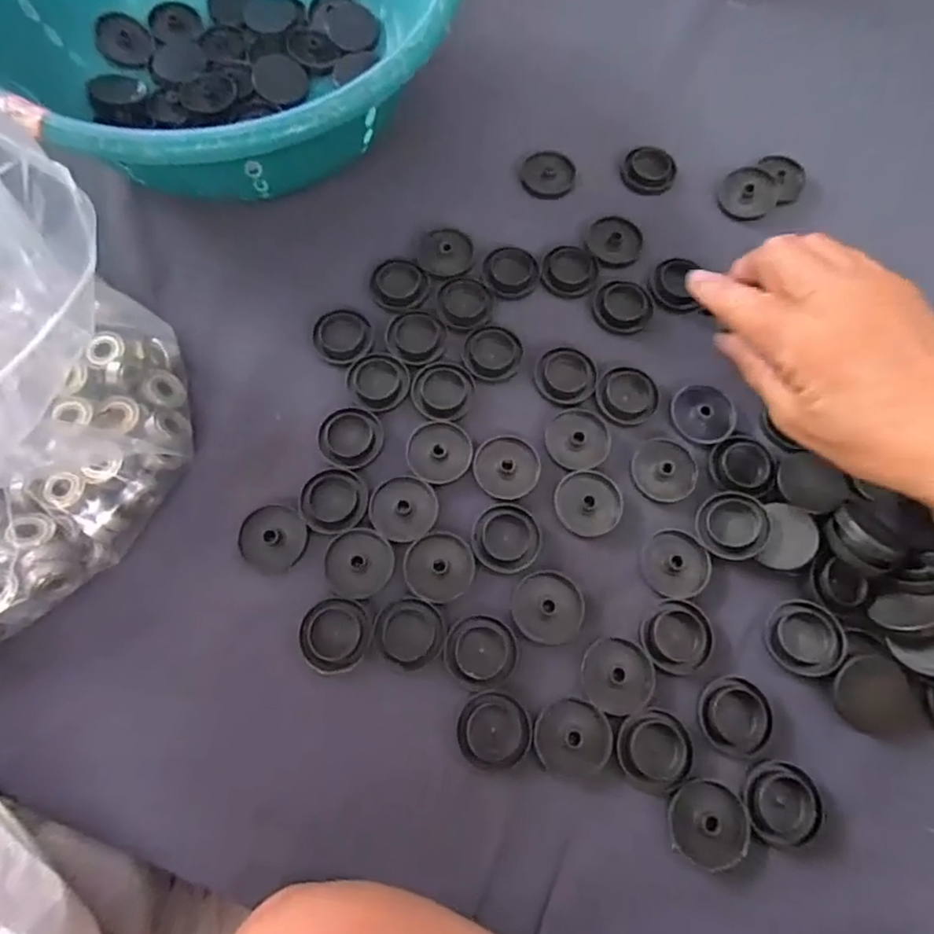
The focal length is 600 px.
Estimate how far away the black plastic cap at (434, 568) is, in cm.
28.2
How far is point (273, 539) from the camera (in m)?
0.285
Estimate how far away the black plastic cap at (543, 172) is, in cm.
36.1
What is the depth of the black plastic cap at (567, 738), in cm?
26.1
